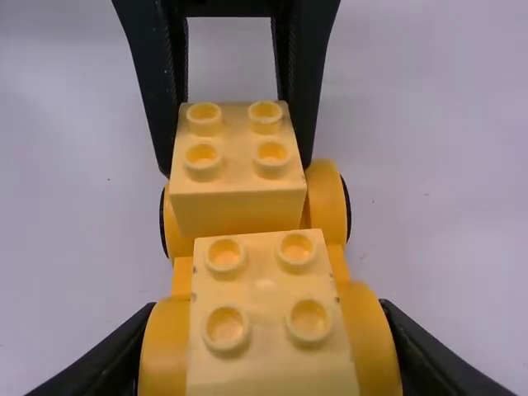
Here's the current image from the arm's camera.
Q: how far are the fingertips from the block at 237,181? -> About 0.043 m.
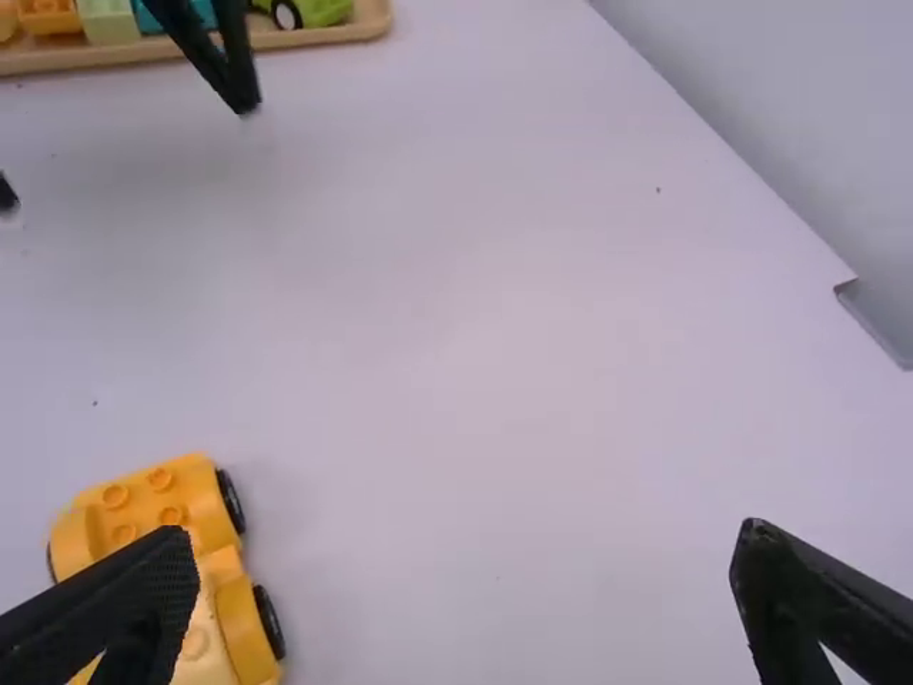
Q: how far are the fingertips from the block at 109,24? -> About 0.427 m.
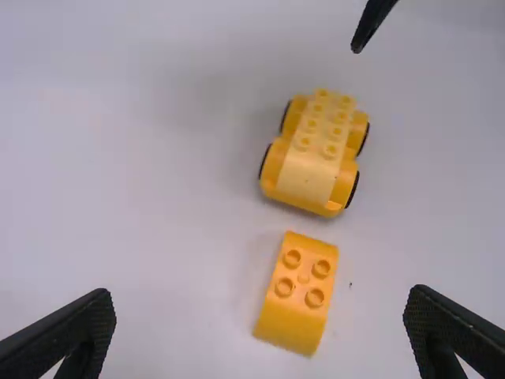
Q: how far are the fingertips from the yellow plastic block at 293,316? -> About 0.063 m.
